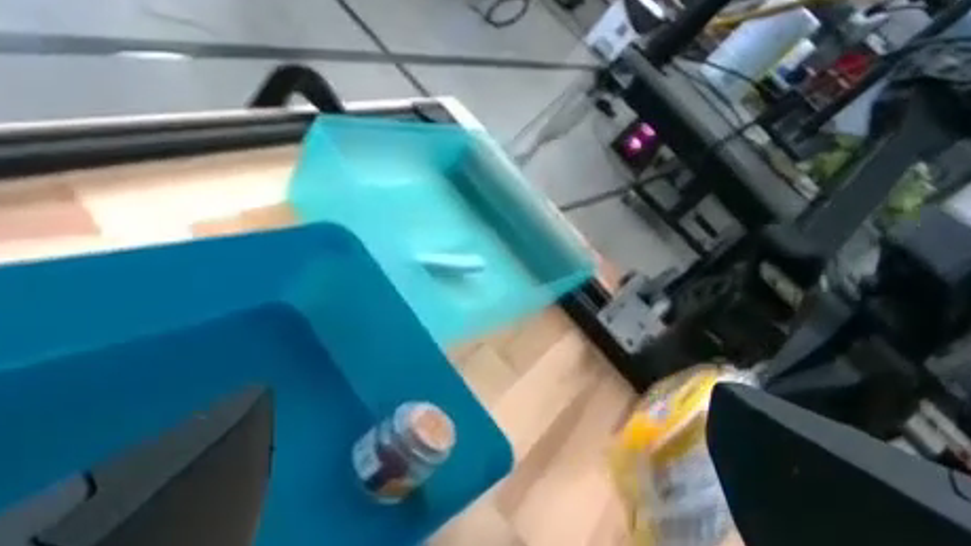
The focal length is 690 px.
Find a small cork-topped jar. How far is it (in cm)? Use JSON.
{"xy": [402, 449], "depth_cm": 36.9}
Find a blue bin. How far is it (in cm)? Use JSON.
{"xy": [51, 358], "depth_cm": 32.9}
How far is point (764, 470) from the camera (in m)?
0.091
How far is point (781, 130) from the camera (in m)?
1.141
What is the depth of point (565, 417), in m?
0.575
